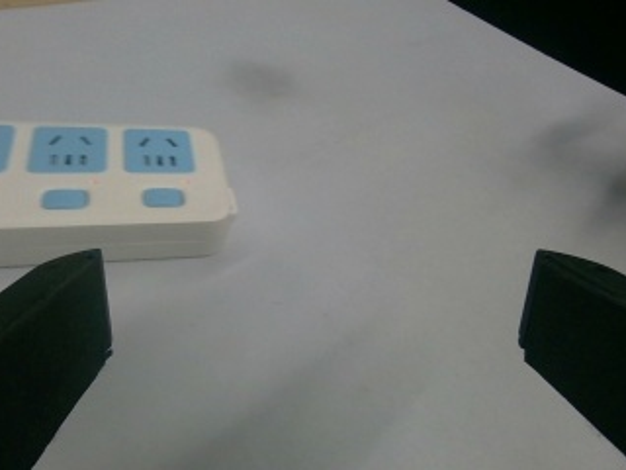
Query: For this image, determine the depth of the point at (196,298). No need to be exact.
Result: Around 20 cm.
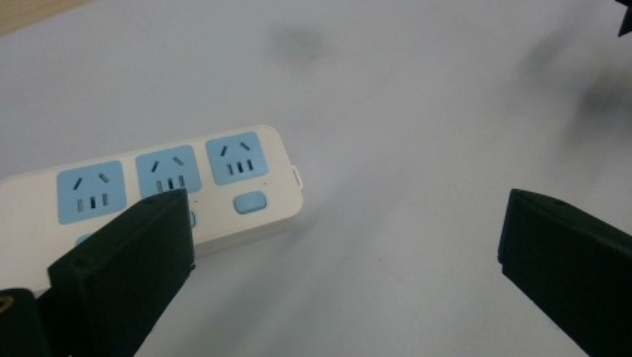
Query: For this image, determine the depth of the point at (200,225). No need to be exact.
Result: Around 19 cm.
